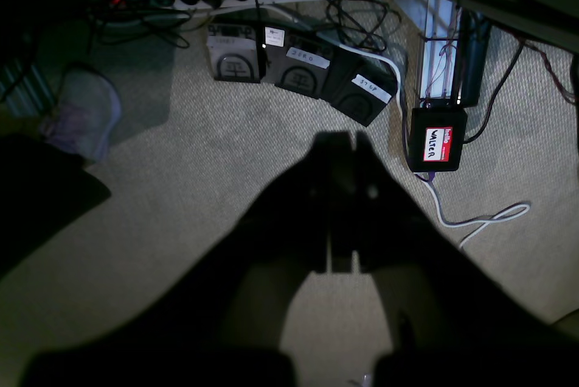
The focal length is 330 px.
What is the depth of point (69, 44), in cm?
57.0
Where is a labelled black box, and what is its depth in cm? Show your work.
Position in the image: (438, 139)
Edges: (437, 107), (437, 170)
Apparent size = 170 - 107 = 63 px
True size ≈ 11.5 cm
Distance = focal length × true size / apparent size = 330 × 11.5 / 63 = 60.2 cm
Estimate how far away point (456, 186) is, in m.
0.72
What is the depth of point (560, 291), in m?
0.88
